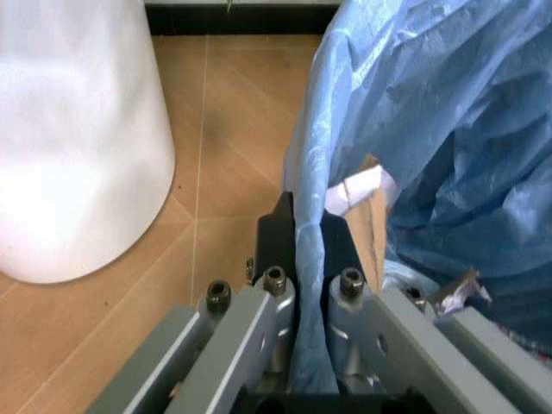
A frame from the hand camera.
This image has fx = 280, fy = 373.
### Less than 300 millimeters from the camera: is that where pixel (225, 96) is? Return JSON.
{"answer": false}

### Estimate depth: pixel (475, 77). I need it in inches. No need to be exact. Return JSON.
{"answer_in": 7}

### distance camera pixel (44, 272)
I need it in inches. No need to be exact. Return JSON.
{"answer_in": 16}

